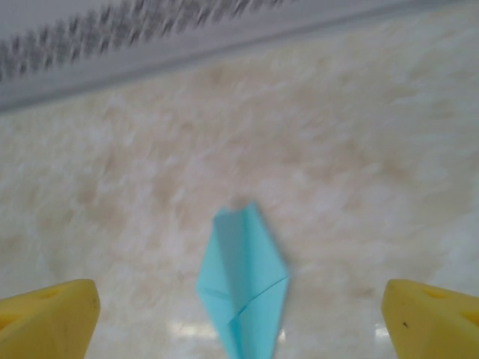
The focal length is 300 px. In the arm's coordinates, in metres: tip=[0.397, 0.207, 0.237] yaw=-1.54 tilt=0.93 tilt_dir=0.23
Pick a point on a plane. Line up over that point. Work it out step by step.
Plane: pixel (245, 284)
Going straight down, the gripper lands at: (300, 314)
Offset right in the picture ≈ -0.055 m
Offset up in the picture ≈ 0.031 m
Picture right, in the arm's axes = (cos(yaw), sin(yaw)) = (cos(-1.54), sin(-1.54)) = (0.031, -1.000)
Picture up, in the arm's axes = (-sin(yaw), cos(yaw)) = (1.000, 0.031)
Move = offset right × picture right + offset up × picture up = -0.055 × (0.031, -1.000) + 0.031 × (1.000, 0.031) = (0.029, 0.056) m
Target = tip + move = (0.397, 0.207) + (0.029, 0.056) = (0.426, 0.263) m
Length of the move = √(0.029² + 0.056²) = 0.063 m
Already lined up (within 0.02 m)? 0.063 ≥ 0.02, so no
